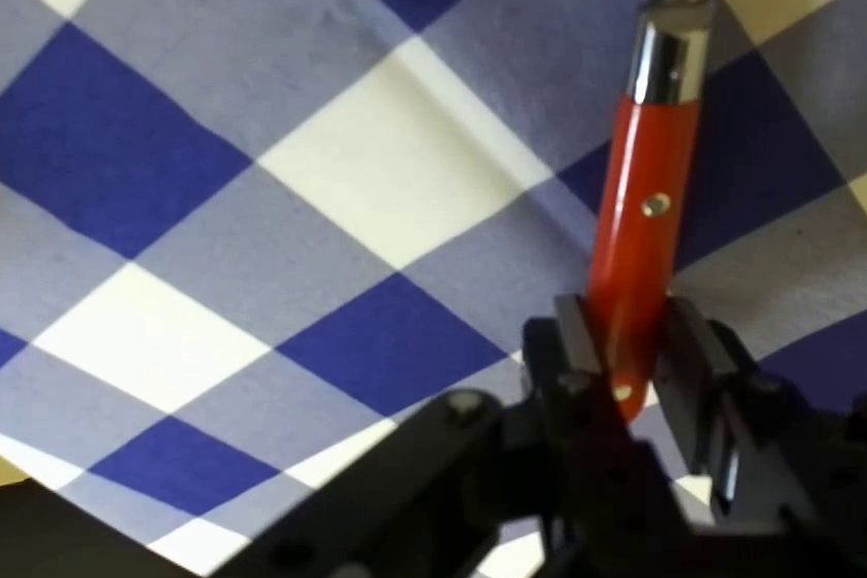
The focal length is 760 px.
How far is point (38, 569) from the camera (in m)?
0.97
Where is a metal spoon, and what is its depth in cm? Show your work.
Position in the image: (645, 168)
Opposite edges: (611, 143), (693, 158)
Span in pixels = sqrt((693 - 611)^2 + (158 - 143)^2) = 83 px
True span ≈ 1.5 cm
Depth = focal length * true span / span in pixels = 760 * 1.5 / 83 = 13.7 cm
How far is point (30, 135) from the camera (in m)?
0.15
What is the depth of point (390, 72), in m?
0.14
